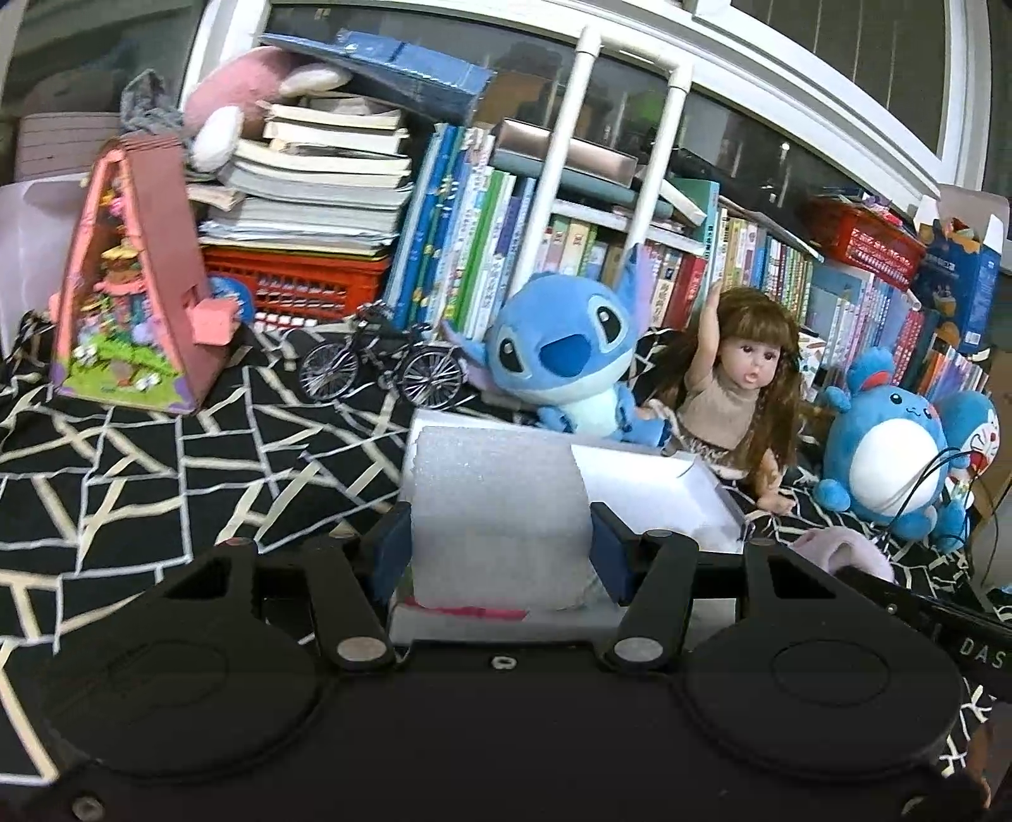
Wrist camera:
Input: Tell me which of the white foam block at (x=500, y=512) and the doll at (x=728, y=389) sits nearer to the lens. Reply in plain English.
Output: The white foam block at (x=500, y=512) and the doll at (x=728, y=389) differ in depth, and the closer of them is the white foam block.
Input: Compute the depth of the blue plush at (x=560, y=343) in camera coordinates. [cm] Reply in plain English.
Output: The blue plush at (x=560, y=343) sits 40.6 centimeters from the camera.
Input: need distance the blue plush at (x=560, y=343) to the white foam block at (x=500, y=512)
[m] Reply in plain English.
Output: In the real scene, the blue plush at (x=560, y=343) and the white foam block at (x=500, y=512) are separated by 0.285 meters, point to point.
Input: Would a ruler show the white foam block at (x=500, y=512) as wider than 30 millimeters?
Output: yes
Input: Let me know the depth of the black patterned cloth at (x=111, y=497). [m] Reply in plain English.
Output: From the lens, the black patterned cloth at (x=111, y=497) is about 0.240 meters away.
